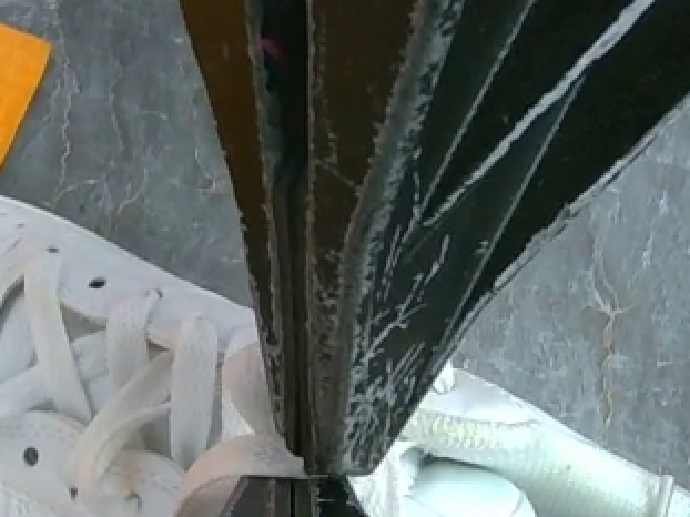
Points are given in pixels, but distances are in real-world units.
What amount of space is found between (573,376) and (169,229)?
0.139m

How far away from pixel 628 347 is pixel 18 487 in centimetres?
20.3

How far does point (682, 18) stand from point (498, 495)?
97mm

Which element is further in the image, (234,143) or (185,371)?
(185,371)

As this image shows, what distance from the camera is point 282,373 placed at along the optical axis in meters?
0.114

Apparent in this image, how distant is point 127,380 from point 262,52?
0.321 ft

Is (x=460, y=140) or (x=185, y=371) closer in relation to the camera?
(x=460, y=140)

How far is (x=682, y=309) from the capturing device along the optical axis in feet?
0.998

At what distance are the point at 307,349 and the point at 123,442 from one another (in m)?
0.074

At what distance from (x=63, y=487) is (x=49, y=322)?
0.034 metres

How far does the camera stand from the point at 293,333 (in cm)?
11.0

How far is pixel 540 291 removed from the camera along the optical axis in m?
0.294

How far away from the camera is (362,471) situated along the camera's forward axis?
11.7 centimetres

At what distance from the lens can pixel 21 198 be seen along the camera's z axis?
0.866ft

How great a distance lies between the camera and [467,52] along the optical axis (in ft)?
0.249

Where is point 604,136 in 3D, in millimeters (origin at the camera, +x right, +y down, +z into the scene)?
(29, -13, 101)

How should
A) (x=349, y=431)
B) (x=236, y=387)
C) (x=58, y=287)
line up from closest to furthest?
(x=349, y=431)
(x=236, y=387)
(x=58, y=287)

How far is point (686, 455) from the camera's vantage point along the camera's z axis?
0.288 metres

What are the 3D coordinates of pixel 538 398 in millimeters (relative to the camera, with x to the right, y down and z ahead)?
(62, 46, 282)

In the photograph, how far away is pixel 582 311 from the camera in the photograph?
0.295 meters

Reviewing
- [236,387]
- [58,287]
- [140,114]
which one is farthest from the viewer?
[140,114]

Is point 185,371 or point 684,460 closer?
point 185,371

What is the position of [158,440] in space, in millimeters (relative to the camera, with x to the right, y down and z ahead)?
(-37, 36, 168)
